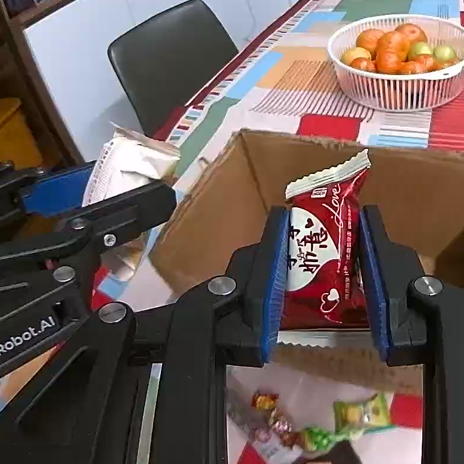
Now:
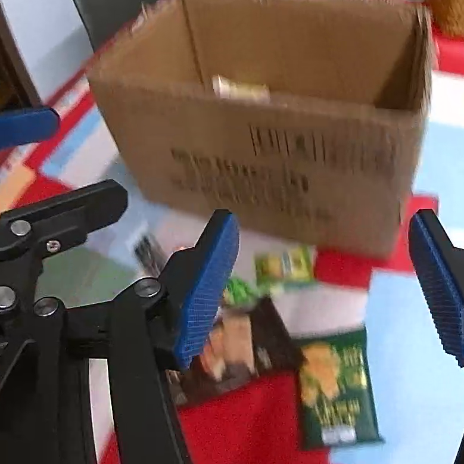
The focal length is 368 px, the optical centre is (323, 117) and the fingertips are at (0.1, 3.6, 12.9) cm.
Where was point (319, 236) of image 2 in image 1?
[395, 383]
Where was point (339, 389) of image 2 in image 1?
out of view
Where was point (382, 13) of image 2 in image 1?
out of view
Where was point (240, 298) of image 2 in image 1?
[321, 445]
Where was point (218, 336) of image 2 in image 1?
out of view
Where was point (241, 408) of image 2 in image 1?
out of view
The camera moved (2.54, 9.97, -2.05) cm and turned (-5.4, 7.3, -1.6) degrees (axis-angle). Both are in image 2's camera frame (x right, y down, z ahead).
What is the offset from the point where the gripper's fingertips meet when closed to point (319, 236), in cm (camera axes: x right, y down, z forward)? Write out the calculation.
In image 1: (395, 383)
Lens distortion: too large to triangulate
Depth ≈ 26.7 cm
Right of the camera ≈ -0.3 cm
Down from the camera ≈ 8.9 cm
From the fingertips = (right, down, depth) − fingertips = (-0.3, 8.9, 26.7) − (0.1, 3.6, 12.9) = (-0.4, 5.3, 13.8) cm
Between the fingers? no
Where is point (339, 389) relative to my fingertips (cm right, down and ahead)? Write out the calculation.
In image 1: out of view, so can't triangulate
Depth ≈ 18.8 cm
Right of the camera ≈ 1.0 cm
Down from the camera ≈ 17.4 cm
From the fingertips = (right, down, depth) − fingertips = (1.0, 17.4, 18.8) − (0.1, 3.6, 12.9) = (0.9, 13.8, 5.9) cm
Between the fingers? no
